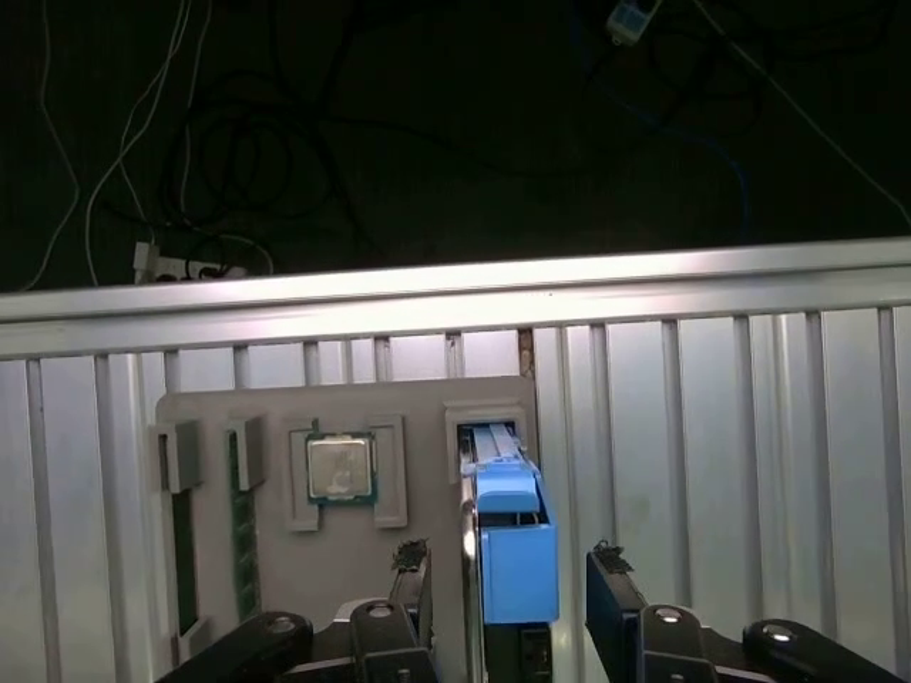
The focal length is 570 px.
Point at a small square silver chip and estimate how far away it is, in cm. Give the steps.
Location: (338, 468)
Endpoints: (340, 434), (340, 501)
Size in the image = 501 − 434 = 67 px
Real size ≈ 3.5 cm
Depth = focal length × real size / size in the image = 570 × 3.5 / 67 = 29.8 cm
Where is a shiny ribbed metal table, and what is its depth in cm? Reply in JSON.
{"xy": [711, 457], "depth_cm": 30.8}
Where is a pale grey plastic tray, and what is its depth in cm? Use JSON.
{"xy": [285, 406], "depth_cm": 30.2}
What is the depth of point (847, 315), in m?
0.307
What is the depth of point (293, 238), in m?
1.147
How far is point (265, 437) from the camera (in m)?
0.299
